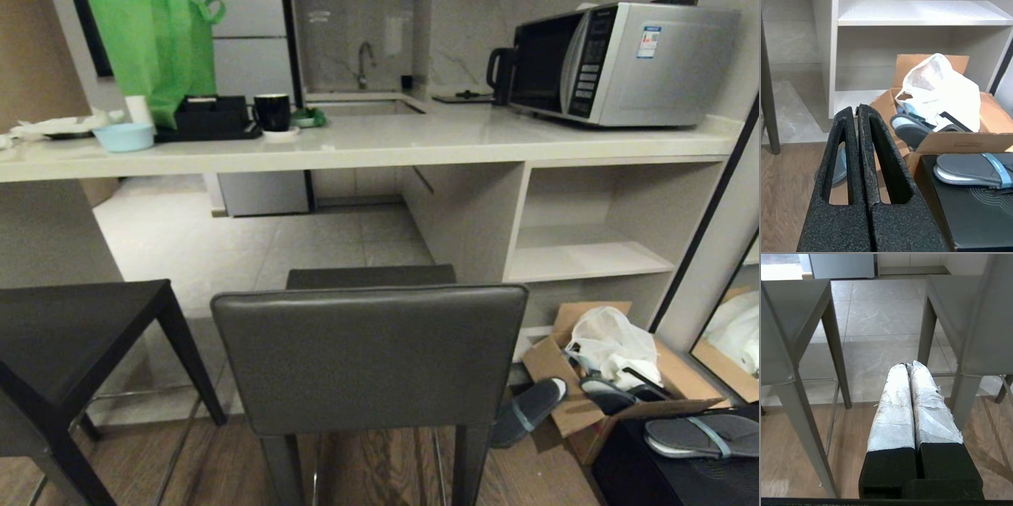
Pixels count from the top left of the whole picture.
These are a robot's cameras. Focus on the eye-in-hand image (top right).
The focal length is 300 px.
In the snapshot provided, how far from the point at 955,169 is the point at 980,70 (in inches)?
23.29

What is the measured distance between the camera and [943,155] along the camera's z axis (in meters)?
0.737

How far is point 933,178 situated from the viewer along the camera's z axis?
2.346 ft

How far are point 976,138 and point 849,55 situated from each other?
2.492 feet

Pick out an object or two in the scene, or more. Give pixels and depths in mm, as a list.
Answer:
- cardboard box (971, 142): 744 mm

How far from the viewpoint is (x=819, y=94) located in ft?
4.352

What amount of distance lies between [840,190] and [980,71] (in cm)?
67.5

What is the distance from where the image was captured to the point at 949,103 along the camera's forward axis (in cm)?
92.2

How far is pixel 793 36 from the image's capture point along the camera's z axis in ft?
5.639

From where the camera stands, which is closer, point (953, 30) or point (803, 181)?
point (803, 181)

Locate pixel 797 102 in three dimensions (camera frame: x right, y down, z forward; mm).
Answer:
(-392, -103, 1256)

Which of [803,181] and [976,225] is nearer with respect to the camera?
[976,225]

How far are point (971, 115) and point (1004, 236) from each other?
0.381 meters

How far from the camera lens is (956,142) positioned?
737 mm

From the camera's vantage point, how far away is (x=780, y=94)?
1.288 metres

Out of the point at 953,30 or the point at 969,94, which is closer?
the point at 969,94

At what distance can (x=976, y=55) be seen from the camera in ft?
3.898

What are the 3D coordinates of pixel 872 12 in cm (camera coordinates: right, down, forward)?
(-4.4, -34.4, 89.4)
